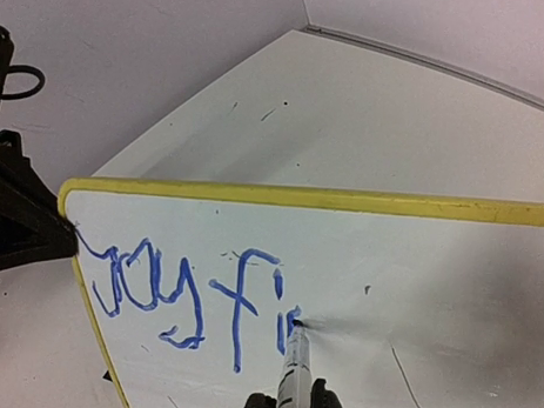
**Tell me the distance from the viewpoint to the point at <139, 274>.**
About 18.6 cm from the camera.

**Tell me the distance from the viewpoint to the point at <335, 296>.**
About 14.0 cm from the camera.

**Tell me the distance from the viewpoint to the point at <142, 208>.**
About 16.9 cm from the camera.

